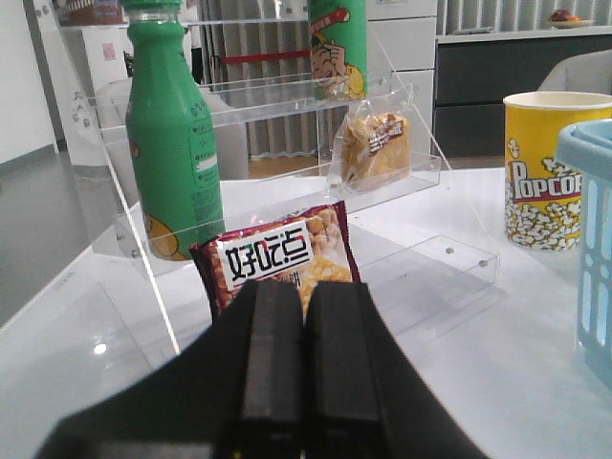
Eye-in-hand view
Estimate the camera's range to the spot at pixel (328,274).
0.400 m.
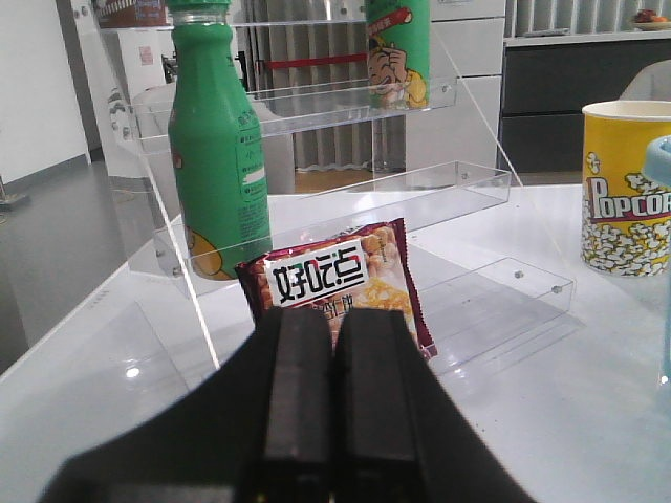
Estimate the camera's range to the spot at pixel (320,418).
0.078 m.
